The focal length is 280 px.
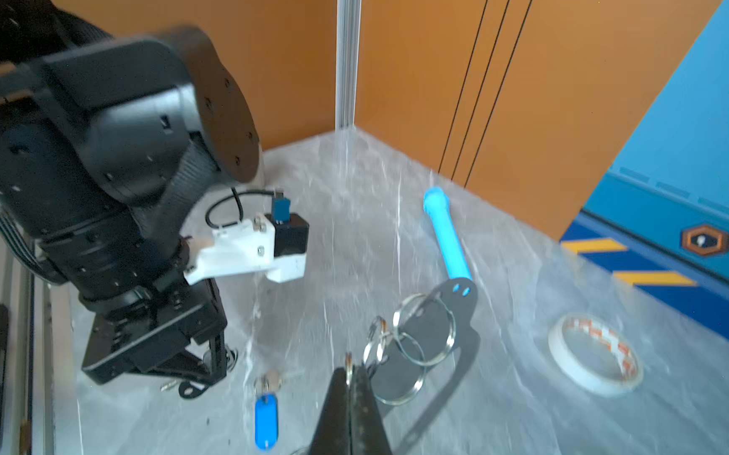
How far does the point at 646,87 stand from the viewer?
396mm

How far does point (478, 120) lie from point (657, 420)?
0.479 metres

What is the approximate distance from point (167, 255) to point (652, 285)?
0.657 metres

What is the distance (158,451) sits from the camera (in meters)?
0.272

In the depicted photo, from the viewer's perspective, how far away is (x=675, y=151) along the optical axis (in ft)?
1.317

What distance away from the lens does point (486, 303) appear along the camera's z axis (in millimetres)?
437

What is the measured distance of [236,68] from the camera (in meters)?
0.592

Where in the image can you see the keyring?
(451, 340)

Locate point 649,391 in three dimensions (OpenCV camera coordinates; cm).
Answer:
(34.5, 18.6, 36.8)

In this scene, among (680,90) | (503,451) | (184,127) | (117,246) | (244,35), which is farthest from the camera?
(244,35)

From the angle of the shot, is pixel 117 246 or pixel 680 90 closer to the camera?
pixel 117 246

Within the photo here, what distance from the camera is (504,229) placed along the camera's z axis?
56.7 cm

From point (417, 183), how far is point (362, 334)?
0.382 meters

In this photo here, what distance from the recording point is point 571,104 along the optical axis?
1.512 feet

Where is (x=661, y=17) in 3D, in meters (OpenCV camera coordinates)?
(0.366, -0.243, 0.364)

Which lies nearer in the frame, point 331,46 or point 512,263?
point 512,263

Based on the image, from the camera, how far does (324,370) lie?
1.125ft

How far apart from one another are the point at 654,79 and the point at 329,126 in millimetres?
675
